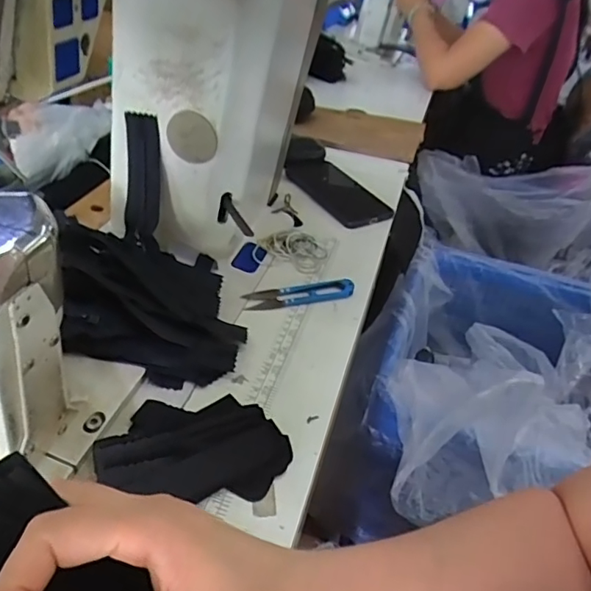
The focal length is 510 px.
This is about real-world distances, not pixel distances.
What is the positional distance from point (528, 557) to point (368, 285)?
0.31 m

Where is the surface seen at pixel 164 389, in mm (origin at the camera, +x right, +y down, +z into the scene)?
(-106, 76, 415)

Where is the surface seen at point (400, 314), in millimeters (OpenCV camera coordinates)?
(173, 32, 839)

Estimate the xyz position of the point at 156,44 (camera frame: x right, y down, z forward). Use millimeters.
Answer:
(-113, -205, 418)

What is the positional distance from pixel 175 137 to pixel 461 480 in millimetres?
499

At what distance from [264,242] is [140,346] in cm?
23.2

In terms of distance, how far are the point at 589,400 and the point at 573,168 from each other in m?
0.63

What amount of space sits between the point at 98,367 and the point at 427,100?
1418mm

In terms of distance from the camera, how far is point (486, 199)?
1255 mm

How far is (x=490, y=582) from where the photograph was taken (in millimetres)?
269

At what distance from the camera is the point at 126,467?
1.083 feet

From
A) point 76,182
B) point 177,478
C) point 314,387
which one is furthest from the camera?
point 76,182

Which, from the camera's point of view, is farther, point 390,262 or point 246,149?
point 390,262

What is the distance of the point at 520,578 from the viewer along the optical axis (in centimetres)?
27.9

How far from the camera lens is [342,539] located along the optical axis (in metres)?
0.90

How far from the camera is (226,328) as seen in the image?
0.47m

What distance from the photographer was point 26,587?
0.581 ft

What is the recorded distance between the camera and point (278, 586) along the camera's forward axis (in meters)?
0.20

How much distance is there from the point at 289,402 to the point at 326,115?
2.477 feet

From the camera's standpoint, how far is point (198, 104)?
43.6 cm

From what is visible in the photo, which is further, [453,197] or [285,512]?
[453,197]

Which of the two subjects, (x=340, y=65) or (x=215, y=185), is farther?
(x=340, y=65)

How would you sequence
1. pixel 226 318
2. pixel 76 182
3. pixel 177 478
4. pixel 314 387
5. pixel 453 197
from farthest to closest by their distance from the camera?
pixel 453 197, pixel 76 182, pixel 226 318, pixel 314 387, pixel 177 478
